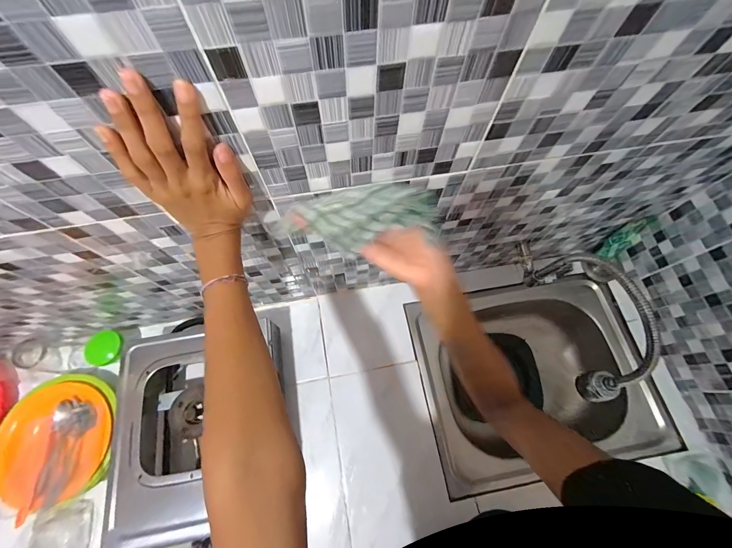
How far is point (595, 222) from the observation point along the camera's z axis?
61.5 cm

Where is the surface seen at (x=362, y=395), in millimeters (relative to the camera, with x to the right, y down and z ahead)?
(-8, 262, 663)

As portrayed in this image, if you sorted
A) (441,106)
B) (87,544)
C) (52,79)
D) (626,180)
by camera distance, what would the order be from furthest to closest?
(87,544), (626,180), (441,106), (52,79)

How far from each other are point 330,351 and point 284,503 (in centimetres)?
47.6

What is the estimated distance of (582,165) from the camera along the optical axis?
0.422m

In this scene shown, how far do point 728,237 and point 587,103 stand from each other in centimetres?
46.6

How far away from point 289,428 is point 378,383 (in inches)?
16.89

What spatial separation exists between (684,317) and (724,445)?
23.7cm

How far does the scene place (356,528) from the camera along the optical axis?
0.569 metres

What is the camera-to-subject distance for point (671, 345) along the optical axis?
0.664 m

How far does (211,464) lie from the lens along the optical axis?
229 mm

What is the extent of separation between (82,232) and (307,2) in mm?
377

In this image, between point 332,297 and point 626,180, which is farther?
point 332,297

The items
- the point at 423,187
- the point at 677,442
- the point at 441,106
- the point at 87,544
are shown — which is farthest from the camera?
the point at 677,442

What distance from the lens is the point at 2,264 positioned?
15.73 inches

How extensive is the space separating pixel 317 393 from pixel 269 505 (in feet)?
1.480

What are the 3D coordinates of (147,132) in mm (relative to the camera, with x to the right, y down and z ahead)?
(-174, -113, 245)

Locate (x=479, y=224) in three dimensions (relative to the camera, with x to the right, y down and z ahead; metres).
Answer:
(0.198, -0.086, 0.536)

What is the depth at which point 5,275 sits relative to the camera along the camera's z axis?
428 millimetres

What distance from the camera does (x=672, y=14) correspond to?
24.6 cm

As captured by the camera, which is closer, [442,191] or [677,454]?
[442,191]

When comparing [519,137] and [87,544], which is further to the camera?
[87,544]

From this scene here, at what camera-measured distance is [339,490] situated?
1.939ft
